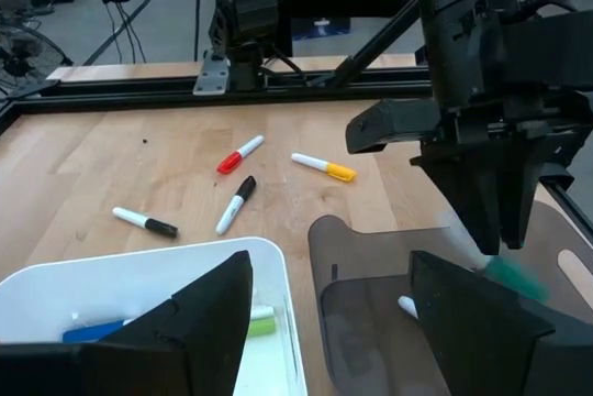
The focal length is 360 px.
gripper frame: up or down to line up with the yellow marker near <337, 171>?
Down.

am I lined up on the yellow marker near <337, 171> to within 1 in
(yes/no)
No.

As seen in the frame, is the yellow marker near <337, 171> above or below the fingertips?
Above.

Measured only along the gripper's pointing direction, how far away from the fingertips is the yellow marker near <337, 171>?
12.4 in.

